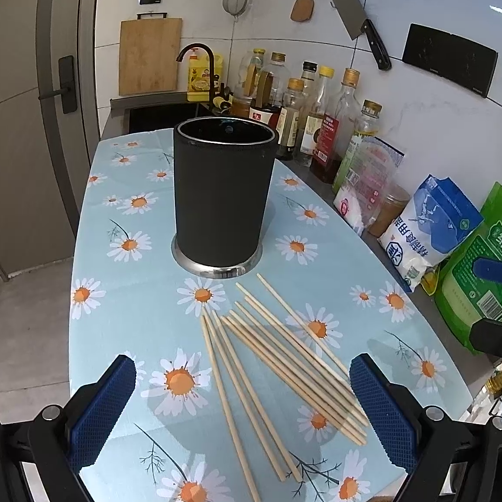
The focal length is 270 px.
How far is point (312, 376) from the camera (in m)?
0.247
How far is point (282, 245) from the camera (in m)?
0.368
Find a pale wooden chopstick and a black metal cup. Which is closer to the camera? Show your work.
Pale wooden chopstick: at (205, 334), depth ≈ 26.5 cm
Black metal cup: at (222, 156), depth ≈ 21.0 cm
Depths: 21.0 < 26.5
Closer: black metal cup
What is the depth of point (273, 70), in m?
0.496
